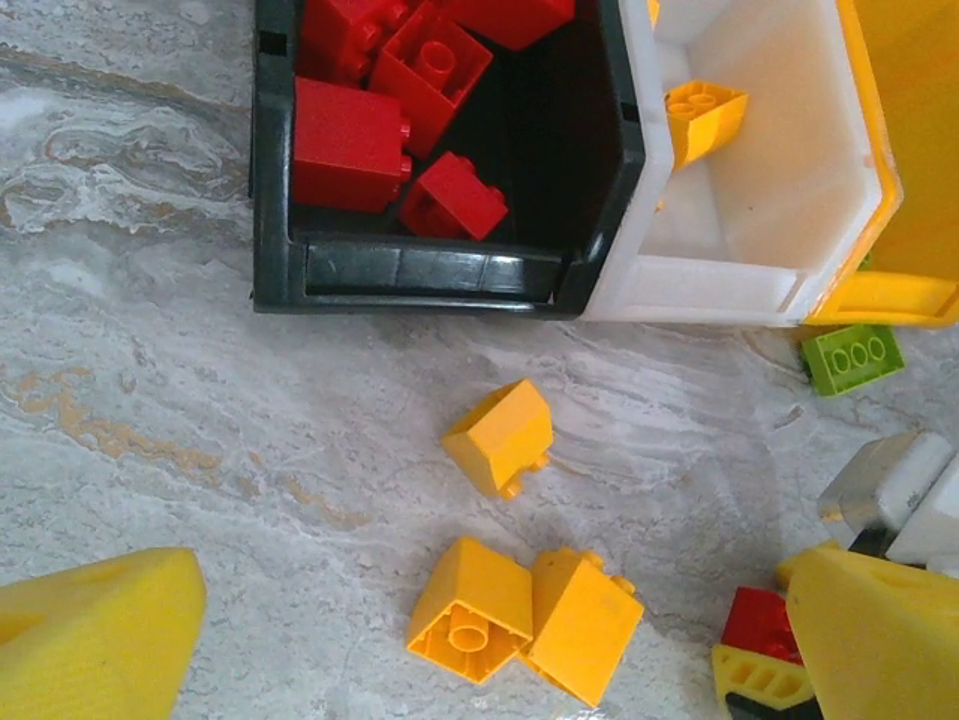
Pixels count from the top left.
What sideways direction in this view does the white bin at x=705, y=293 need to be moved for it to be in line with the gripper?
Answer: left
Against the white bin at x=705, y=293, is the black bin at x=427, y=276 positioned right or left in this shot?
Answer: left
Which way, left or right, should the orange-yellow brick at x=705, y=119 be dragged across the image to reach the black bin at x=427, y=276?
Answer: left
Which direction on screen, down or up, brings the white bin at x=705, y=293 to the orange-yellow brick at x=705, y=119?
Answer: up
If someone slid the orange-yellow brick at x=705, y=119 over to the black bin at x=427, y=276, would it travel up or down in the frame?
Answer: down
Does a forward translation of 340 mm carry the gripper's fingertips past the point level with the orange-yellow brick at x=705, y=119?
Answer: yep
